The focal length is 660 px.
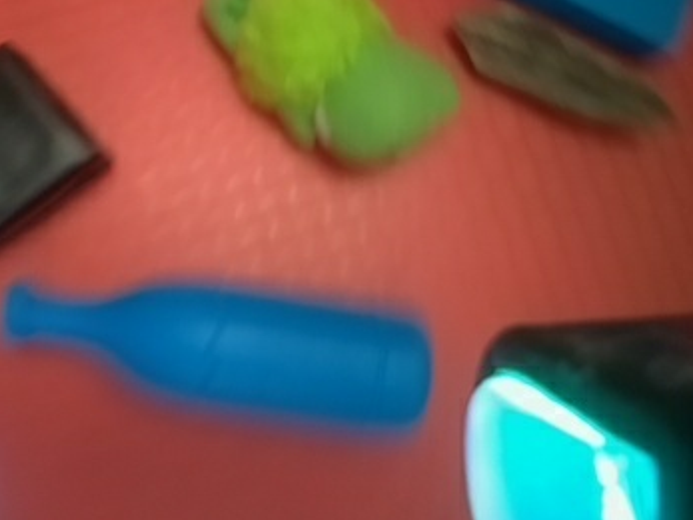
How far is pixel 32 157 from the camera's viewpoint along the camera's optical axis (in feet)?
0.58

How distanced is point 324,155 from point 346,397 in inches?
2.93

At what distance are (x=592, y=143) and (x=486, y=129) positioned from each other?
0.119ft

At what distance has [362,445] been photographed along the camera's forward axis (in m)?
0.21

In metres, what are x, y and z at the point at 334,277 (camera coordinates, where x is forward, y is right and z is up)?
(0.210, -0.003, -0.005)

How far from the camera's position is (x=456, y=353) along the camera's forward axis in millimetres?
216

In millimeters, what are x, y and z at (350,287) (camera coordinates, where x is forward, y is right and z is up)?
(211, 1, -9)

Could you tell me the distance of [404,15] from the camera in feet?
0.72

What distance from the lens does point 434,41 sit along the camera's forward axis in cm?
22.1

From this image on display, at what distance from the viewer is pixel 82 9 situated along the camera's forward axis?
0.20 meters

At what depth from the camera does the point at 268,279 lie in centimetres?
20.6

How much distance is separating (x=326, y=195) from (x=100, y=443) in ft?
0.34

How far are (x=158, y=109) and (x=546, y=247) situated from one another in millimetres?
132

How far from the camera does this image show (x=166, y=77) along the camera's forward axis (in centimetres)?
20.3

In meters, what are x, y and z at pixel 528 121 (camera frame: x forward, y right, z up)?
(0.226, 0.060, 0.046)

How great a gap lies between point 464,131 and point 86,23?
0.13 meters

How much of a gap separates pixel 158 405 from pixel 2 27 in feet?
0.43

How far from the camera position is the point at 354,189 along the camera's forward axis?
0.21 meters
